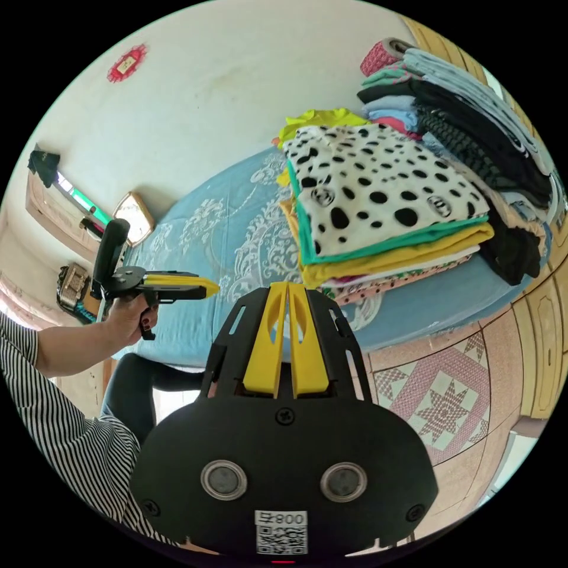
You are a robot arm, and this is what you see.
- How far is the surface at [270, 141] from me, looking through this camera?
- ~77.3 centimetres
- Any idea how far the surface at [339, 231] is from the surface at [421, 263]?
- ~14.7 centimetres
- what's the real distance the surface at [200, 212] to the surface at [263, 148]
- ~56.8 centimetres
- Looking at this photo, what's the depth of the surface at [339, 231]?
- ~22.0 centimetres
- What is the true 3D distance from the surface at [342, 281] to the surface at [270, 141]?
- ~105.0 centimetres
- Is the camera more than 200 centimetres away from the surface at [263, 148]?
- No
